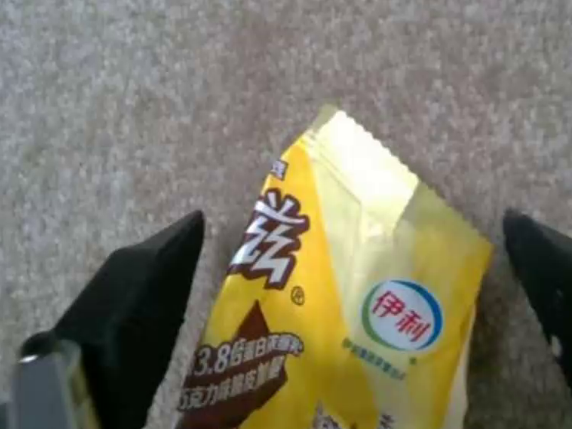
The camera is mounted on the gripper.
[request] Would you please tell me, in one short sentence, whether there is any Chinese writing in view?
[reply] Yes, there is Chinese writing in view.
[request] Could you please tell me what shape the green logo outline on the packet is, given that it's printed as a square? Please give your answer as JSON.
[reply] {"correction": "The logo outline is not square; it is rounded, in blue and green.", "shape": "oval"}
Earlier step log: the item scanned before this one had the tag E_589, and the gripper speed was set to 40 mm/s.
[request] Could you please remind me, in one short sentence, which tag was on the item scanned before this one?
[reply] The previously scanned item had the tag E_589.
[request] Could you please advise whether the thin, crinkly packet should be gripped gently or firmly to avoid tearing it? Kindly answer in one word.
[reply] Gently
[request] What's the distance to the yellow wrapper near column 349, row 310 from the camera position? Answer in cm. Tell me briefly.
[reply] 10.0cm or so.
